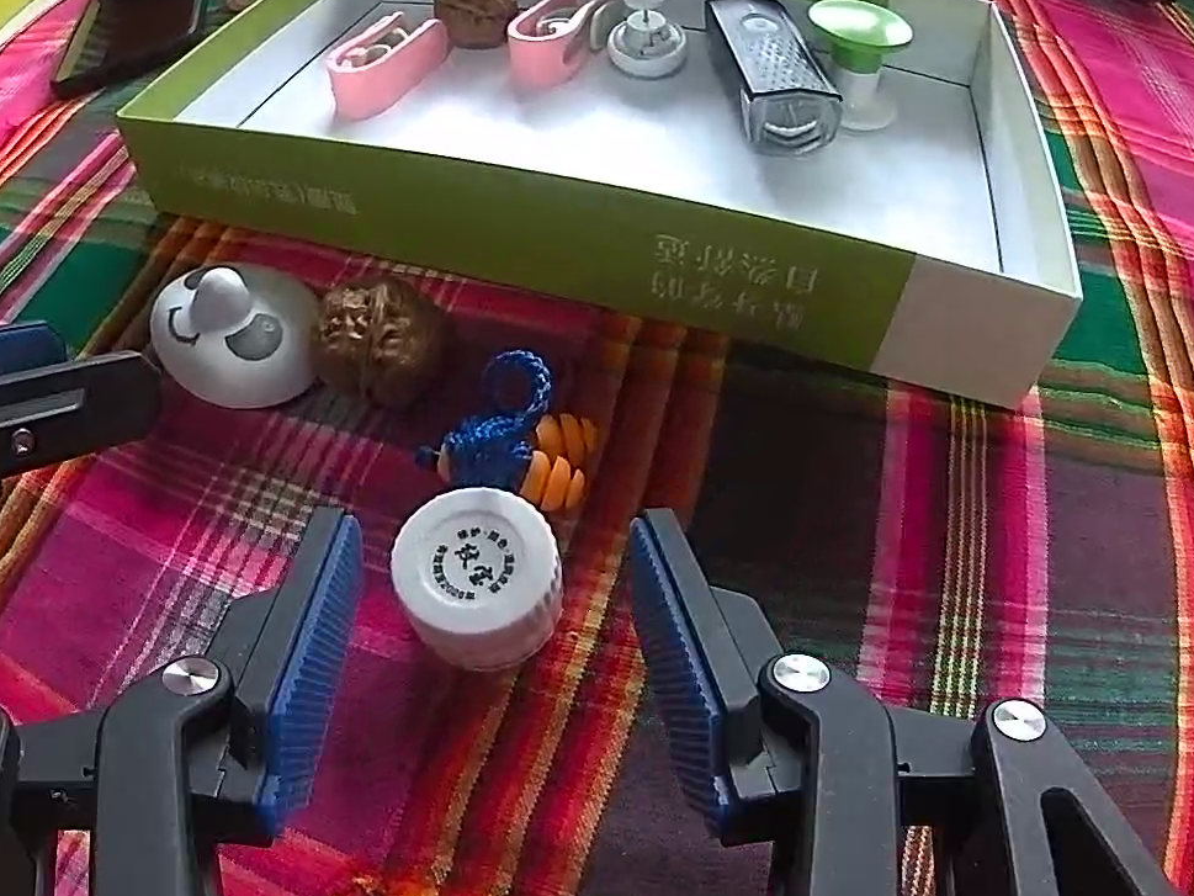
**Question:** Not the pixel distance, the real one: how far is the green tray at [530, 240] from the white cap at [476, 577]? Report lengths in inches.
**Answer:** 3 in

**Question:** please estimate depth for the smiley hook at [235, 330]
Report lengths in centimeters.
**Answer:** 15 cm

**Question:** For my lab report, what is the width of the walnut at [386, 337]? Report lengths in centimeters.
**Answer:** 3 cm

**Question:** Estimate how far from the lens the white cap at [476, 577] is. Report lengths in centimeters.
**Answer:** 11 cm

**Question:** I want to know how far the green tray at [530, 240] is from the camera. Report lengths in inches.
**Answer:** 6 in

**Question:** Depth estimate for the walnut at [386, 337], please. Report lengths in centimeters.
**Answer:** 15 cm

